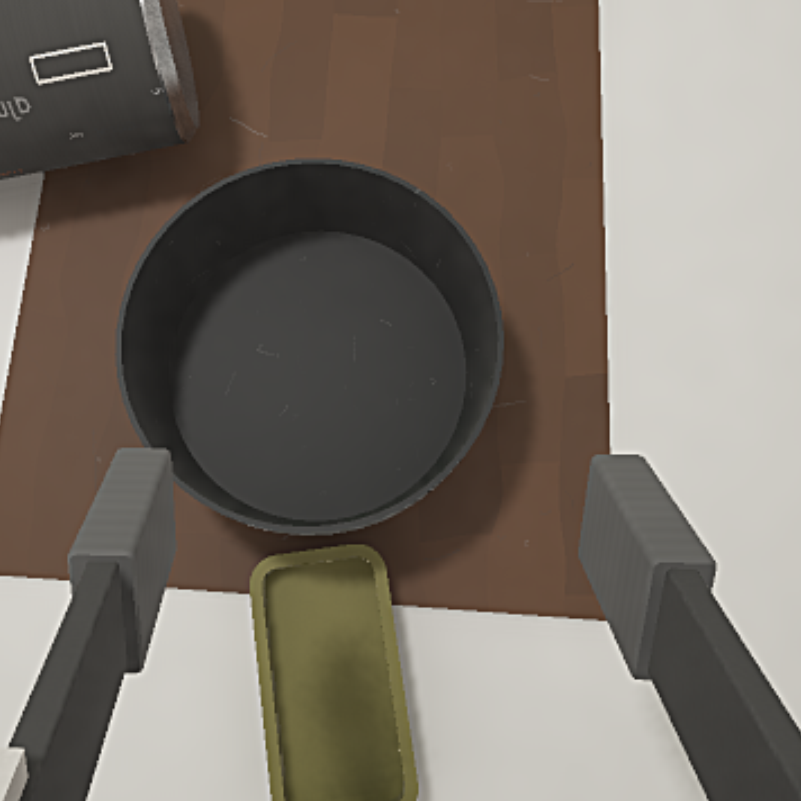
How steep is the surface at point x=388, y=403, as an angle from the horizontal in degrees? 0
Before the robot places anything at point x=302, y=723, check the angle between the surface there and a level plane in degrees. 0
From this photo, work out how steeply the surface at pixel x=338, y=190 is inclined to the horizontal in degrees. 87
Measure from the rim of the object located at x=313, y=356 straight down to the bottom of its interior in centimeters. 4.2
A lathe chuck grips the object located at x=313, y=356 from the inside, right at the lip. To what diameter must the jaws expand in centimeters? 10.7
